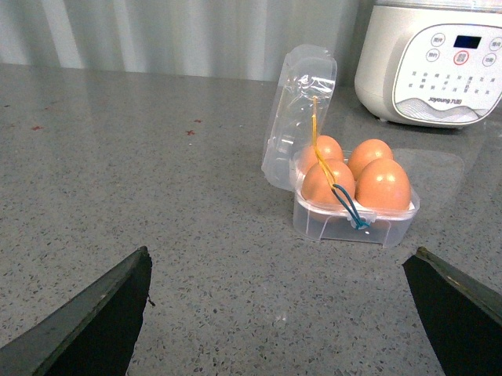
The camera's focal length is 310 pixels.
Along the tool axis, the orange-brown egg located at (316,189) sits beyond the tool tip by 13 cm.
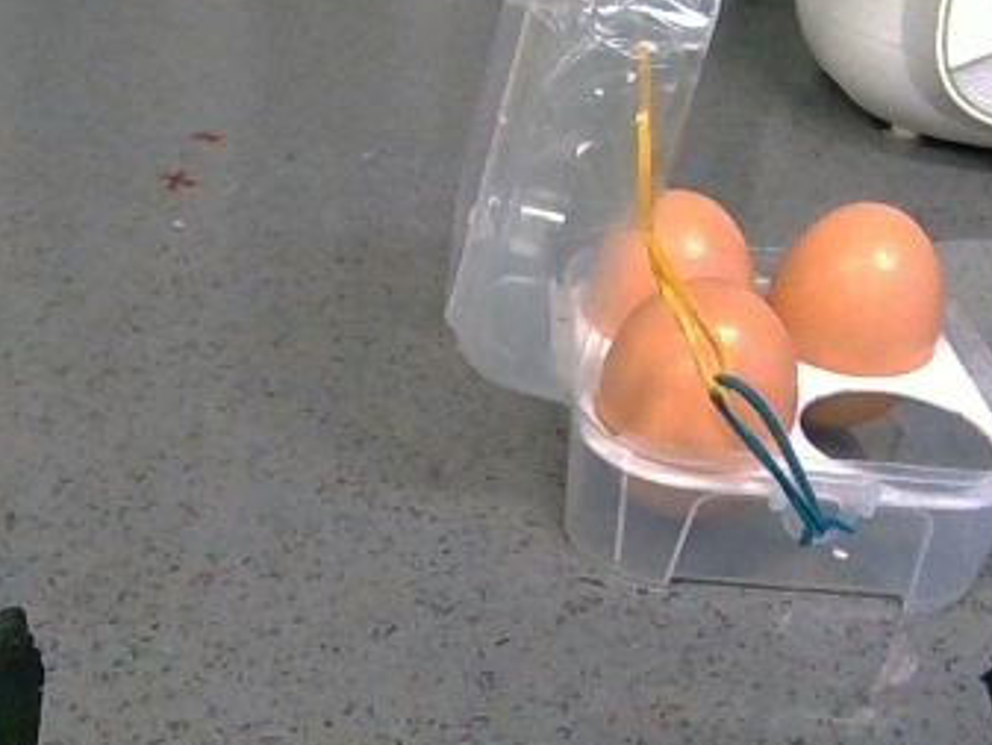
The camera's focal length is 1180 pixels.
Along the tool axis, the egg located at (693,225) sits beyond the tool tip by 18 cm.
